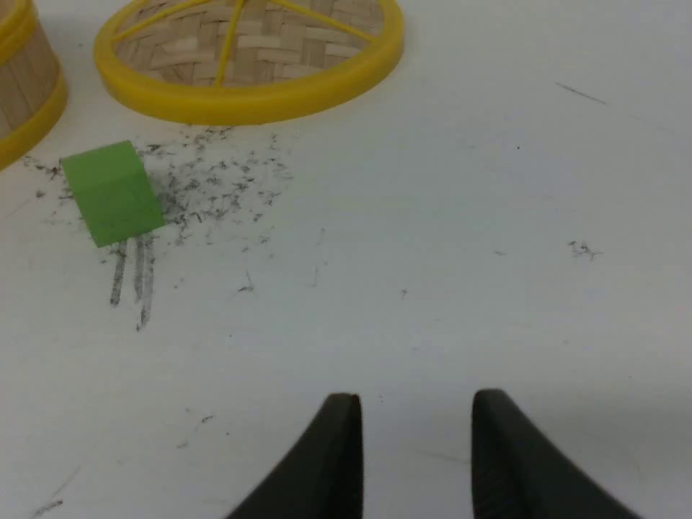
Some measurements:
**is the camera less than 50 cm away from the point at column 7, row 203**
Yes.

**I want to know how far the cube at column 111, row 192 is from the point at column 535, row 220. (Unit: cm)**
18.4 cm.

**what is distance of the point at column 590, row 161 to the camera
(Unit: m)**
0.318 m.

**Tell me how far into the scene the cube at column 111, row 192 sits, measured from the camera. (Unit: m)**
0.283 m.

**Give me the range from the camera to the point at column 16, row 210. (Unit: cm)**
31.8 cm.

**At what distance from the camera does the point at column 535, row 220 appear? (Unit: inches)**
11.4 in.

